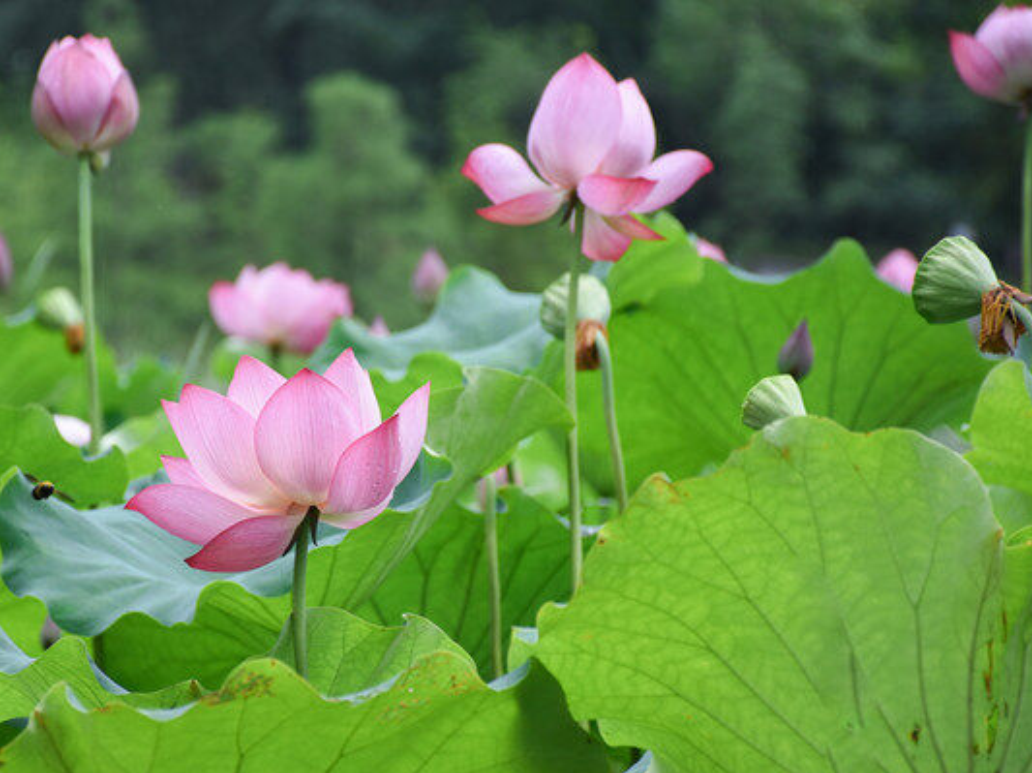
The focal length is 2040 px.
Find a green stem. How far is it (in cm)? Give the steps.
Location: (574, 417)
Endpoints: (574, 254), (574, 591)
Span in the image = 591 - 254 = 337 px
Physical span ≈ 21.2 cm
Distance from the camera = focal length · physical span / span in the image = 2040 · 21.2 / 337 = 128.3 cm
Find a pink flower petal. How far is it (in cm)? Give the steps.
Location: (188, 510)
Endpoints: (124, 504), (254, 516)
Span in the image = √((254 - 124)² + (516 - 504)²) = 131 px
Physical span ≈ 6.9 cm
Distance from the camera = focal length · physical span / span in the image = 2040 · 6.9 / 131 = 107.5 cm
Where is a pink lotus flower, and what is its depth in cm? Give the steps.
Location: (281, 460)
Endpoints: (134, 510), (428, 405)
Span in the image = √((428 - 134)² + (510 - 405)²) = 312 px
Physical span ≈ 16.5 cm
Distance from the camera = focal length · physical span / span in the image = 2040 · 16.5 / 312 = 107.9 cm
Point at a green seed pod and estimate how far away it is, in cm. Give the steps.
Location: (953, 281)
Endpoints: (926, 318), (976, 247)
Span in the image = √((976 - 926)² + (318 - 247)²) = 87 px
Physical span ≈ 5.0 cm
Distance from the camera = focal length · physical span / span in the image = 2040 · 5.0 / 87 = 117.2 cm
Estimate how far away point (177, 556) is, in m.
1.305
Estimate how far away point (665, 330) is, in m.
1.778
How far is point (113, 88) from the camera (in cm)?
160.5
